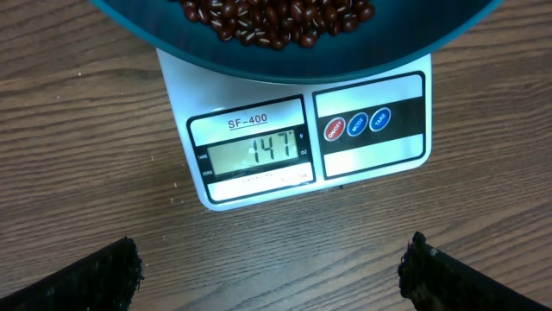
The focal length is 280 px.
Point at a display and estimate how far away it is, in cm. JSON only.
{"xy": [261, 150], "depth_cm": 17.1}
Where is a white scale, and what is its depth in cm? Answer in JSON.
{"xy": [282, 141], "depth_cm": 17.1}
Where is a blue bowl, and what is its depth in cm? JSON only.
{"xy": [412, 26], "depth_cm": 10.5}
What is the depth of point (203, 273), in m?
0.203
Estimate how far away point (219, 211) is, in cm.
19.5
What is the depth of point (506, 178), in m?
0.209
